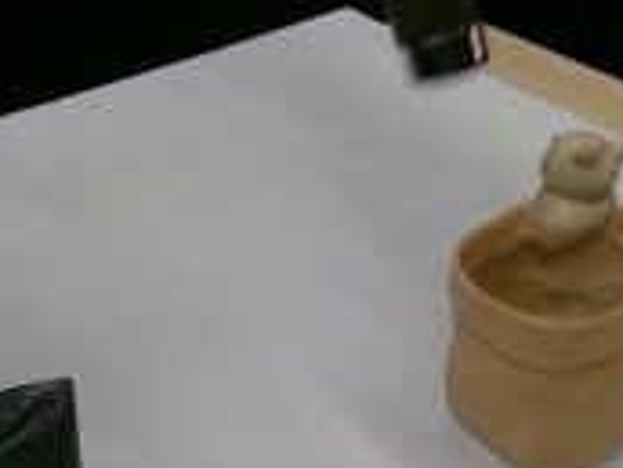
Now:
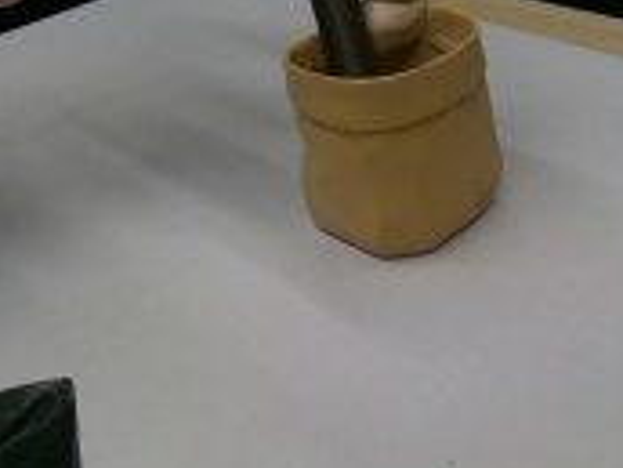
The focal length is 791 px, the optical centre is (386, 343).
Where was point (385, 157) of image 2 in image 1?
[553, 389]
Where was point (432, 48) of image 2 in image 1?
[612, 246]
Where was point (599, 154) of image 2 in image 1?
out of view
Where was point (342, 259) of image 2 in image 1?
[479, 466]
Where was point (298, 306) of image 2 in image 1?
out of view
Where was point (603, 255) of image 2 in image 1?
out of view
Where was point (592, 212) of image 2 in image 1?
out of view
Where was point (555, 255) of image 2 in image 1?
out of view
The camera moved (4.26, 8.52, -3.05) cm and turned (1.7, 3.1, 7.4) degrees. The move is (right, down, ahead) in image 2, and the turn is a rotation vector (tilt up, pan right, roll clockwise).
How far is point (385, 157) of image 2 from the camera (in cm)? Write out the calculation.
Same point in image 1: (553, 389)
Lens distortion: small
Without the rotation = (553, 389) rotated by (-1.7, -3.1, -7.4) degrees = (515, 393)
Disparity in y = 393 - 157 = 236 px
Pixels from centre = 393 - 343 = 50 px
Depth = (focal length * move down - pixels from centre * move ahead) / disparity = (791 * 8.52 - 50 * (-3.05)) / 236 = (6739.32 - (-152.5)) / 236 = 6891.82 / 236 = 29.2 cm
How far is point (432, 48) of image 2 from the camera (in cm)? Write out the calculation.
Same point in image 1: (612, 246)
Lens distortion: small
Without the rotation = (612, 246) rotated by (-1.7, -3.1, -7.4) degrees = (553, 246)
Disparity in y = 246 - 48 = 198 px
Pixels from centre = 246 - 343 = -97 px
Depth = (focal length * move down - pixels from centre * move ahead) / disparity = (791 * 8.52 - (-97) * (-3.05)) / 198 = (6739.32 - 295.85) / 198 = 6443.47 / 198 = 32.5 cm
